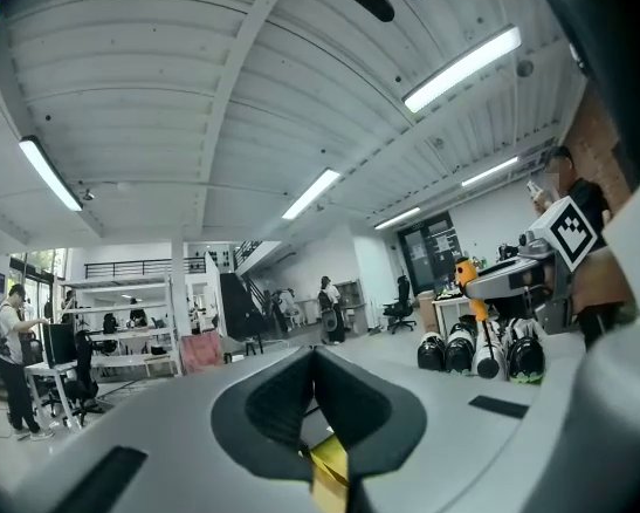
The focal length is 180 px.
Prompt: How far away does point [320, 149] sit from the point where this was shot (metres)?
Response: 2.041

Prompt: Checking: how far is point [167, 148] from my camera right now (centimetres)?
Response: 134.2

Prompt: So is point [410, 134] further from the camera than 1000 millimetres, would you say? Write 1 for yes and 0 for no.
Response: 1

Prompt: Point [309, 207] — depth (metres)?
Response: 3.613

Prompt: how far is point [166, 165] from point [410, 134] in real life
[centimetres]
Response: 302.3

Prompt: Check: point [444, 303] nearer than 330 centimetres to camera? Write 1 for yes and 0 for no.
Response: 1

